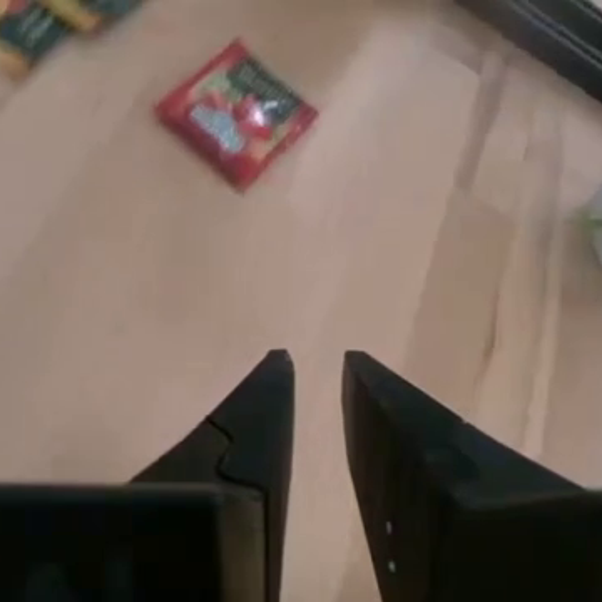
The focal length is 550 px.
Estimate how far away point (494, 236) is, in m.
0.344
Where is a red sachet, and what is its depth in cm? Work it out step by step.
Position in the image: (234, 111)
Opposite edges: (193, 75), (279, 152)
Size in the image = √((279 - 193)² + (152 - 75)²) = 115 px
Actual size ≈ 6.4 cm
Depth = focal length × actual size / size in the image = 550 × 6.4 / 115 = 30.6 cm
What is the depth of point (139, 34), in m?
0.302
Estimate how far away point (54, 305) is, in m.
0.235
